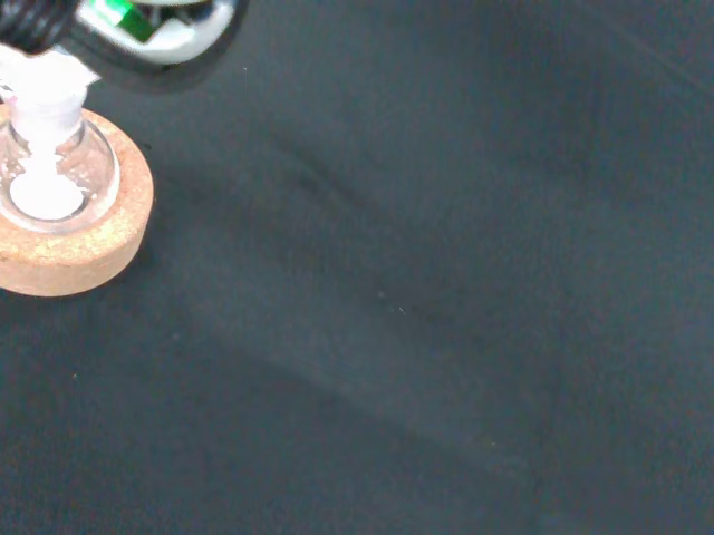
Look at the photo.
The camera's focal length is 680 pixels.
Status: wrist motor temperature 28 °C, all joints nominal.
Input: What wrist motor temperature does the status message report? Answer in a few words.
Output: 28 °C
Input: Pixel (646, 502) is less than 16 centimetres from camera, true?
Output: no
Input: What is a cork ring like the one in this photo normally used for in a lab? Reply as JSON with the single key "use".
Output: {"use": "holding a round-bottomed flask upright"}
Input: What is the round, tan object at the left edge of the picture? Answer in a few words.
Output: A cork ring
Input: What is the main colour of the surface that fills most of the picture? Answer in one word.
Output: Black
